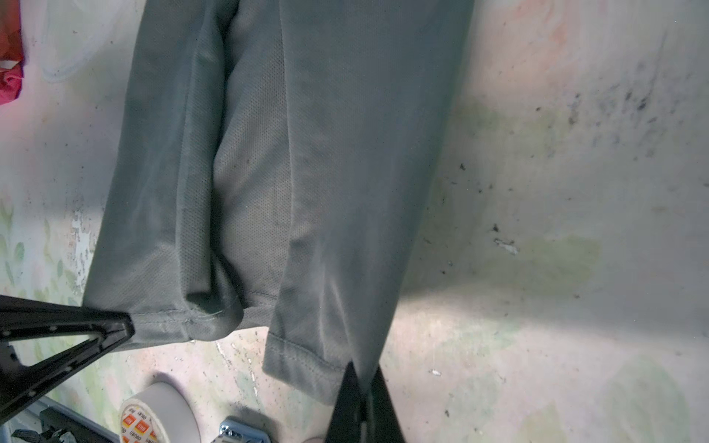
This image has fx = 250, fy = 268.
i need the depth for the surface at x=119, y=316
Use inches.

5.7

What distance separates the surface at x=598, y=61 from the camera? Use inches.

4.2

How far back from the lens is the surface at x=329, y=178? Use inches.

5.5

